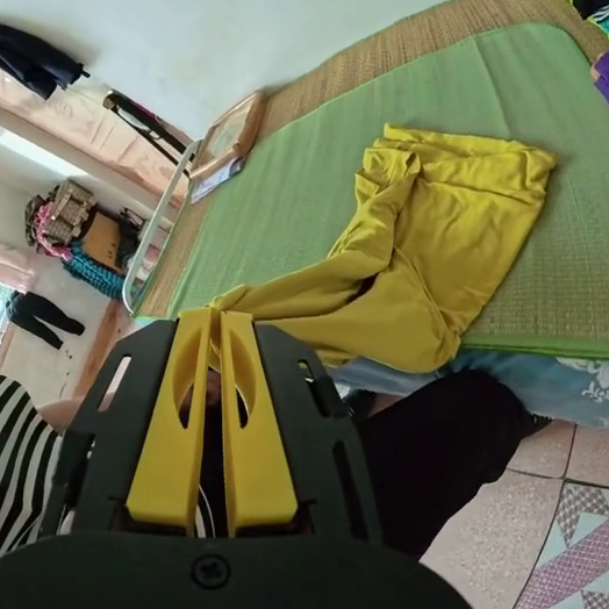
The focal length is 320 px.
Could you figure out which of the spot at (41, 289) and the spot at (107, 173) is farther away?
the spot at (41, 289)

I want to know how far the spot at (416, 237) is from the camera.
50 centimeters

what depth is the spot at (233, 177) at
108 centimeters

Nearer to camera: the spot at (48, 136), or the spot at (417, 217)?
the spot at (417, 217)

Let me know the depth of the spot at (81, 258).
223 centimeters

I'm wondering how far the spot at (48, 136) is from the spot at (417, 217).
248 centimeters

